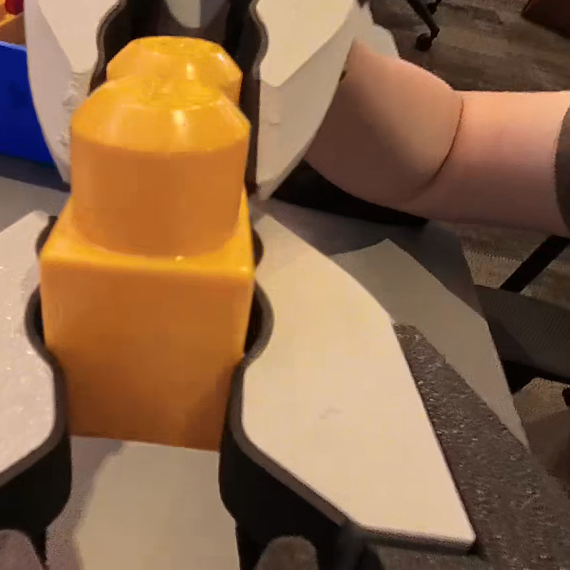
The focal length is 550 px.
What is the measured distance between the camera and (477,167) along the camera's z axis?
0.421m

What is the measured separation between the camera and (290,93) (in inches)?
4.52

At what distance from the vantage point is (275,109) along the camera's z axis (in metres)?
0.112

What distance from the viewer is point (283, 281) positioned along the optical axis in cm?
10.6
